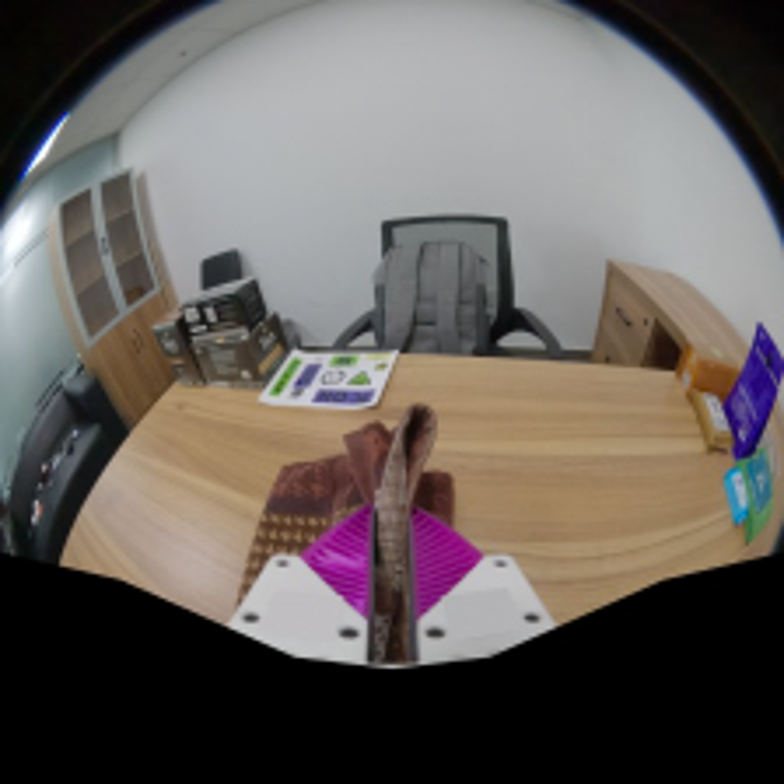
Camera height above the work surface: 0.264 m
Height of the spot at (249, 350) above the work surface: 0.074 m
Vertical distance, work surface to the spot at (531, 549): 0.000 m
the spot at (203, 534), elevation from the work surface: 0.000 m
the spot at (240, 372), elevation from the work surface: 0.037 m
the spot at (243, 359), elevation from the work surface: 0.060 m
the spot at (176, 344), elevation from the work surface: 0.102 m
